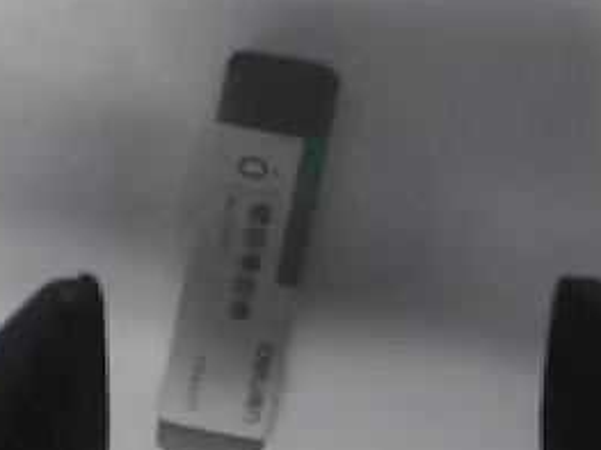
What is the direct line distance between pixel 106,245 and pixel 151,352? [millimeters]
It's about 18mm.

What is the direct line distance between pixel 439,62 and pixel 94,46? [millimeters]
It's about 47mm.

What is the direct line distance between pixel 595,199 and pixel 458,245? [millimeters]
It's about 20mm.

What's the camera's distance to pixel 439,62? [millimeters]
152mm from the camera.

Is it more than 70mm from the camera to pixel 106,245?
yes

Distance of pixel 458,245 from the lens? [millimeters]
It's about 161mm away.

